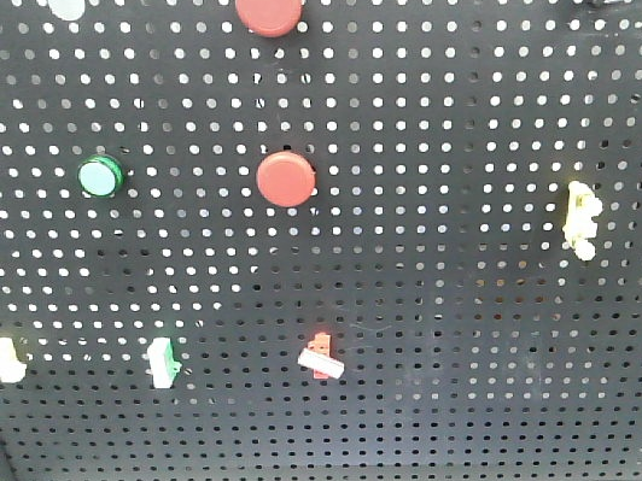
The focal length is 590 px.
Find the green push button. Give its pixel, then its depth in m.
(99, 176), 0.405 m
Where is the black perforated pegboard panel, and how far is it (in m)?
(264, 235), 0.439 m
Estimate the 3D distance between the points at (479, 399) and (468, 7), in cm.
31.3
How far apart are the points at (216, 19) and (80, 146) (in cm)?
13.1
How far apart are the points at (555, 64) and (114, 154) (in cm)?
30.7
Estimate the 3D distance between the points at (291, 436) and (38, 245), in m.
0.257
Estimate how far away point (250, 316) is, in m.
0.469
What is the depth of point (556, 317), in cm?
47.8
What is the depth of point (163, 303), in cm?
46.3
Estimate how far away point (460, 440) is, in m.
0.534
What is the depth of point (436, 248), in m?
0.450
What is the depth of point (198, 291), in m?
0.457
